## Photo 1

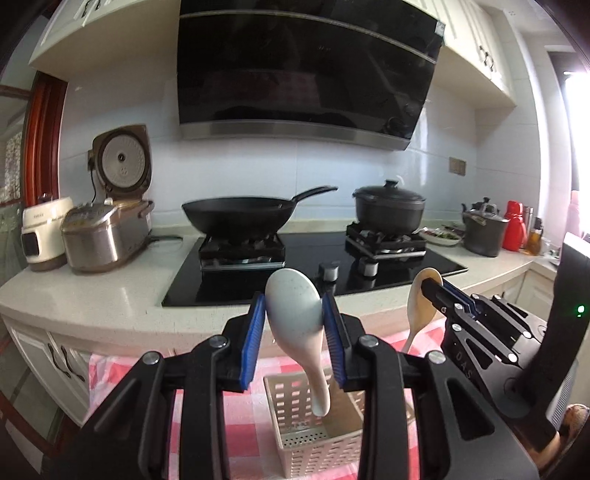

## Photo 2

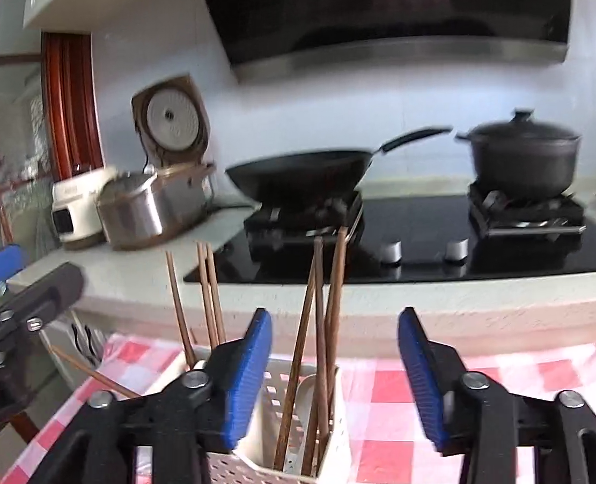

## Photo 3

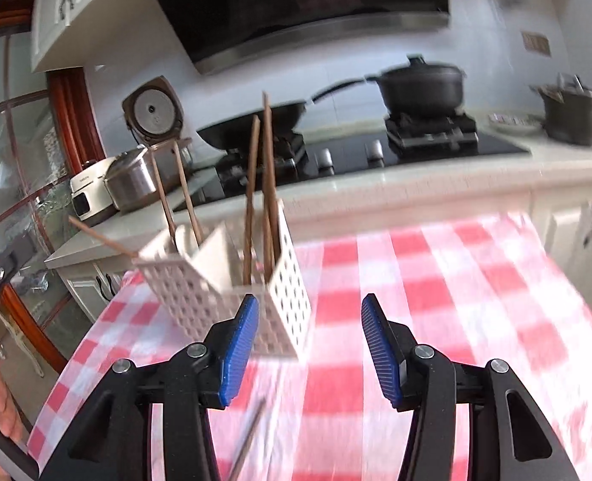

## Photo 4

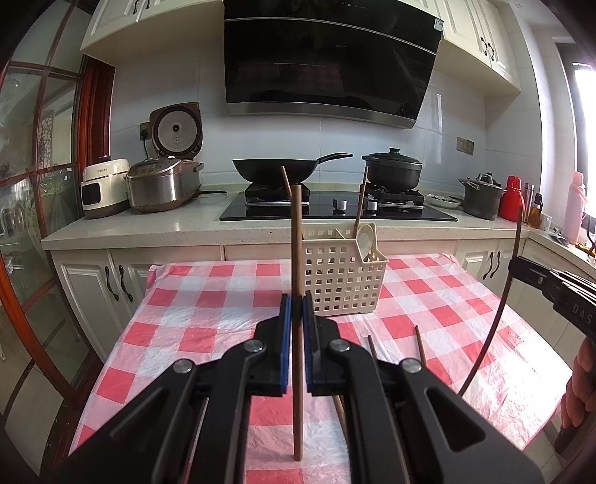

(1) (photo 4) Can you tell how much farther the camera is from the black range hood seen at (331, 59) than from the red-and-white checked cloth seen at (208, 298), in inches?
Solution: 11.0
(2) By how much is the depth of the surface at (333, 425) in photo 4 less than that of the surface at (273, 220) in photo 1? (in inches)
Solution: 13.5
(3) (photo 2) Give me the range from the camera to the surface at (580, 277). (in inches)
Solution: 13.6
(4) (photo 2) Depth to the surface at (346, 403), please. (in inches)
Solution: 14.9
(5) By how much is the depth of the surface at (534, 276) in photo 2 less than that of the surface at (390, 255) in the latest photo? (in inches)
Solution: 10.0
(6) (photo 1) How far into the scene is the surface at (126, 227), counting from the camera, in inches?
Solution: 20.9
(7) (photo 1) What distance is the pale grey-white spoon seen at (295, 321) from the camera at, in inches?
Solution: 4.4
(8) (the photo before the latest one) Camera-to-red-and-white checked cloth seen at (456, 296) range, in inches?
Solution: 10.7
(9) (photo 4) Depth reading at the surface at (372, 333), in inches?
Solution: 13.8
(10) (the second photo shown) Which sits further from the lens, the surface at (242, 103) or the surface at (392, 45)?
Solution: surface at (242, 103)
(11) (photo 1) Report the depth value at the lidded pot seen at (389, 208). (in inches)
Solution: 23.8
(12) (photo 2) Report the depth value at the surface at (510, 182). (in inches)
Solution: 19.7
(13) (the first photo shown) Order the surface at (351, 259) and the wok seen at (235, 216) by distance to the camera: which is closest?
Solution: wok seen at (235, 216)
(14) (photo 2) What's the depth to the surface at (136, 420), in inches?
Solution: 2.7
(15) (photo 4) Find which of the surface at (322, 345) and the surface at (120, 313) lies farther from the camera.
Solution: surface at (120, 313)
